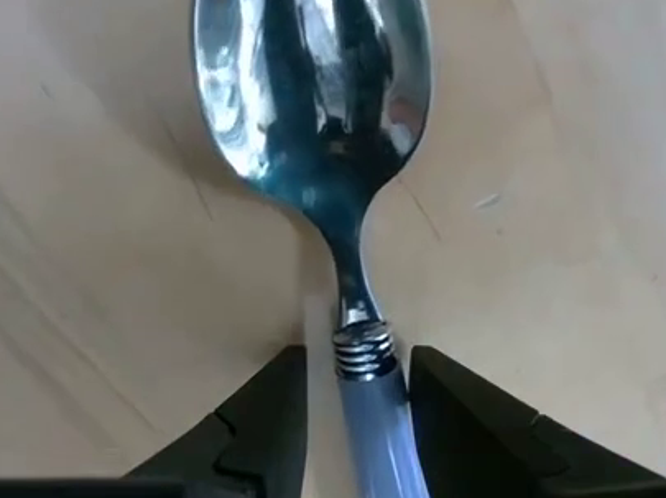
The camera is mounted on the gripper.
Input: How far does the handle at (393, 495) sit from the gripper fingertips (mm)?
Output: Roughly 31 mm
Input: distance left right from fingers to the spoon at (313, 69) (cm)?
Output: Left by 1.1 cm
